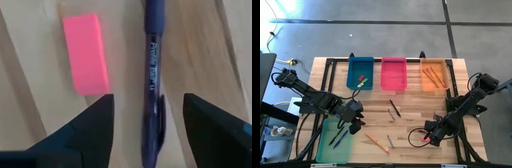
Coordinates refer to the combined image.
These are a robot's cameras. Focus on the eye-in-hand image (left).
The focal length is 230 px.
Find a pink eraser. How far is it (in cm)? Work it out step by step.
Position in the image: (86, 52)
Edge pixels: (79, 14), (95, 95)
Size in pixels = sqrt((95 - 79)**2 + (95 - 14)**2) = 83 px
Actual size ~ 5.0 cm
Depth = focal length * actual size / size in pixels = 230 * 5.0 / 83 = 13.9 cm
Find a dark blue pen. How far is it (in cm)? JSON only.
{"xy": [152, 63], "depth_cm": 13.4}
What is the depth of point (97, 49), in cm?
13.7
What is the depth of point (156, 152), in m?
0.146
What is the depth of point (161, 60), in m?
0.139
